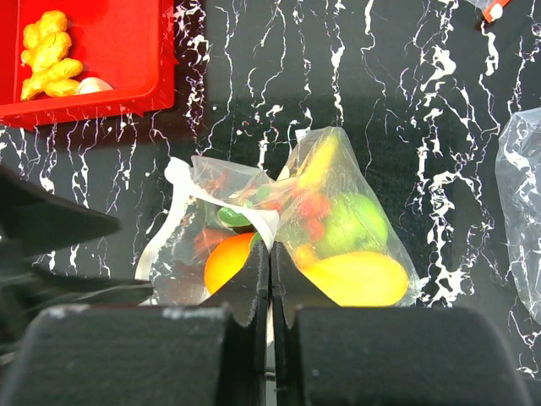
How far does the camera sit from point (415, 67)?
0.396m

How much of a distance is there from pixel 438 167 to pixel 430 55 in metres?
0.138

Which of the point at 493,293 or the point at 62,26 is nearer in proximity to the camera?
the point at 493,293

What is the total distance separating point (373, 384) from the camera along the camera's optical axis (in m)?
0.030

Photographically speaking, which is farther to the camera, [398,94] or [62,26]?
[62,26]

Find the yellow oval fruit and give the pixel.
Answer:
[359, 279]

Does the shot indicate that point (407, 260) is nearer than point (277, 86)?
Yes

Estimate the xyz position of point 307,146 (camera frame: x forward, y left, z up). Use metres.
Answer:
(0.405, -0.041, 0.073)

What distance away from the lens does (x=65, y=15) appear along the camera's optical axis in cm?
48.8

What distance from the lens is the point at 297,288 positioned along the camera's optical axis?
0.299 feet

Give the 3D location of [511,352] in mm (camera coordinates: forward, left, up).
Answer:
(347, -252, -154)

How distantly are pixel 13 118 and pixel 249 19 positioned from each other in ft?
1.114

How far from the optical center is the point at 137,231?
0.437 m

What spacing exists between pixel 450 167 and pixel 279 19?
0.943 feet

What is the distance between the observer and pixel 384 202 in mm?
386

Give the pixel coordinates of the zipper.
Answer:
[180, 188]

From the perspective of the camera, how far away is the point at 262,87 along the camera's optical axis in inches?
16.81

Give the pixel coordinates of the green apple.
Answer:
(355,222)

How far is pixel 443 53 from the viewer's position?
1.284ft
